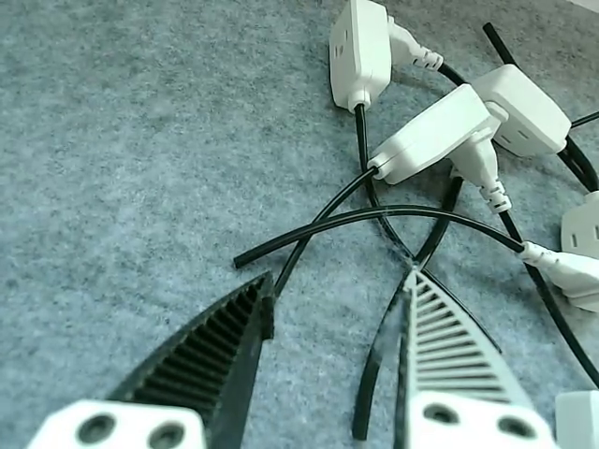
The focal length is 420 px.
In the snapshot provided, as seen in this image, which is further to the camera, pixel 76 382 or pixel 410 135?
pixel 410 135

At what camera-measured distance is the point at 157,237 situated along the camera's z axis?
180mm

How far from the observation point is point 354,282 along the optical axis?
191 millimetres

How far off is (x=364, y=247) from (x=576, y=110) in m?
0.21

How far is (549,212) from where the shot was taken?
244 millimetres

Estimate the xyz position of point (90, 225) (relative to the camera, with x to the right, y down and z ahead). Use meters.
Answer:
(-0.087, -0.001, 0.176)

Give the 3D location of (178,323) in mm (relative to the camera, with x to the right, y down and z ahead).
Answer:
(-49, 38, 169)

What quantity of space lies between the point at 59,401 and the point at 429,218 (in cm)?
18.2

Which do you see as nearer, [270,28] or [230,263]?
[230,263]

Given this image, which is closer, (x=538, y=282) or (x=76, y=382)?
(x=76, y=382)

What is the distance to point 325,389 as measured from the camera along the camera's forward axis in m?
0.17

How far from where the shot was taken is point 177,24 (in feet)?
0.81

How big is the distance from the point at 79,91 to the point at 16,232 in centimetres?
8.0

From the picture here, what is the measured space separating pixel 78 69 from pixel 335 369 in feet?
0.63

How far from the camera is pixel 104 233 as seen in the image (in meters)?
0.18

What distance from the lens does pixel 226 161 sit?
0.21 meters

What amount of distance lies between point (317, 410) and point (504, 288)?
0.11m

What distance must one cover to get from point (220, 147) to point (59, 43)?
0.333ft

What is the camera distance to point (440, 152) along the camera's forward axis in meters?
0.20

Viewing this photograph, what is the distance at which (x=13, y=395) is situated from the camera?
14.2 cm

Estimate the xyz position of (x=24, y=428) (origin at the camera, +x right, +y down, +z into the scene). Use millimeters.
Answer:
(-92, 67, 140)
